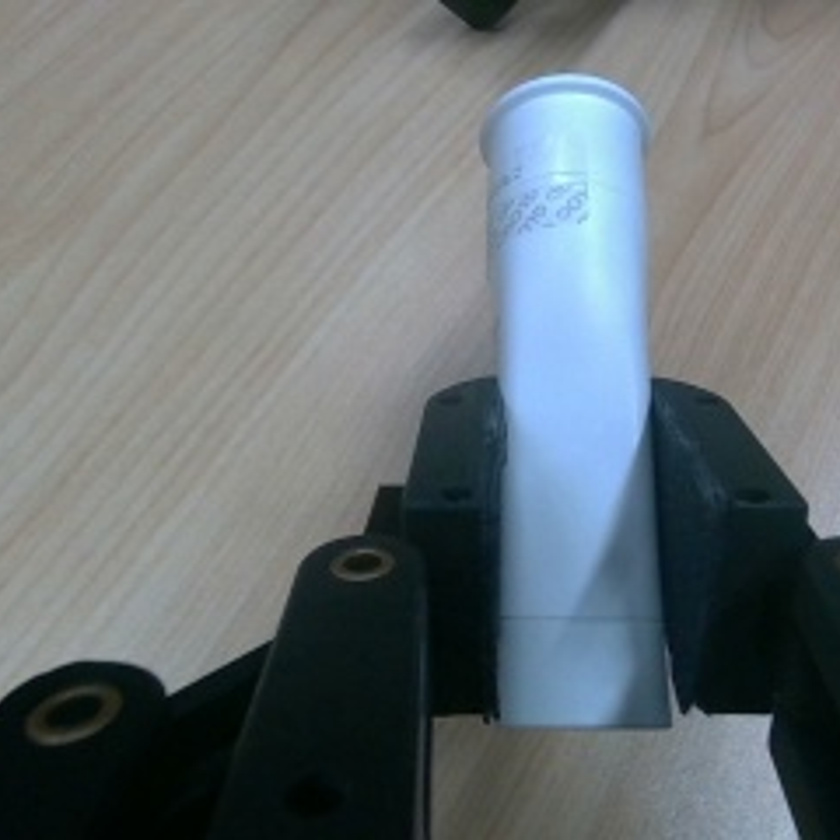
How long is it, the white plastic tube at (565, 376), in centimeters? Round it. 8
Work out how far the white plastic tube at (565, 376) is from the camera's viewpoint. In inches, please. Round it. 4
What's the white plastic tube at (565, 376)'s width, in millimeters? 18
